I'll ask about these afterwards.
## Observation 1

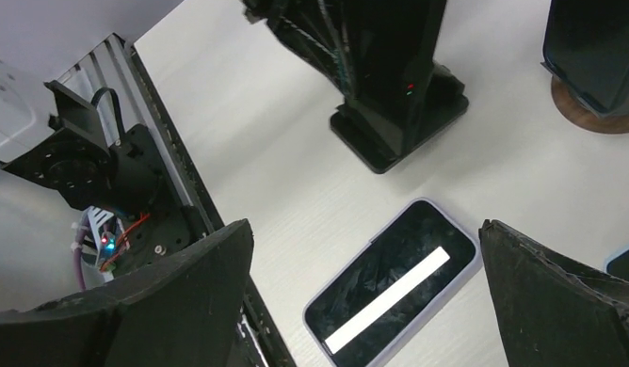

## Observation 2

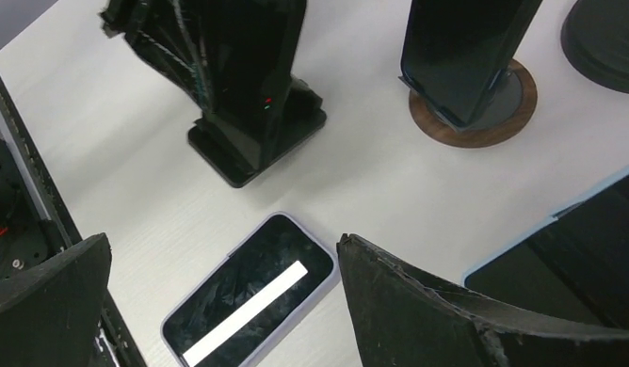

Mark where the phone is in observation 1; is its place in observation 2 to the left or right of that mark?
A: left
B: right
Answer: A
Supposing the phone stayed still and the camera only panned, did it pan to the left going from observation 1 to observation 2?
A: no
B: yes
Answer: A
